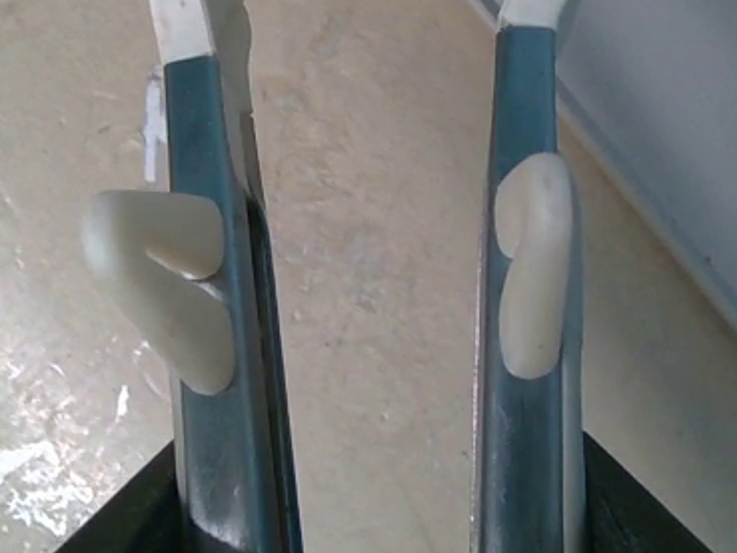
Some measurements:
Question: Report the depth value at point column 450, row 330. Measure in centimeters.
Answer: 25.2 centimetres.

Question: Estimate how far point column 24, row 314 lies from point column 416, row 176 in the physical scene. Measure in centimeters.
Answer: 13.1 centimetres.

Question: What's the depth to point column 674, row 320 in centimeters?
Answer: 25.5 centimetres.

Question: What's the straight distance from point column 648, row 180 over to point column 140, row 388 in centimeters?
Answer: 17.5 centimetres.

Question: What is the depth value of point column 416, row 176 in centimeters?
Answer: 25.0 centimetres.

Question: i need the depth for point column 24, row 314
Measure in centimeters.
Answer: 24.7 centimetres.

Question: I need the actual distance from point column 674, row 320 to point column 450, row 330, not the on-screen one. Measure in centimeters.
Answer: 7.3 centimetres.

Question: Estimate depth: point column 2, row 20. Measure in centimeters.
Answer: 24.3 centimetres.

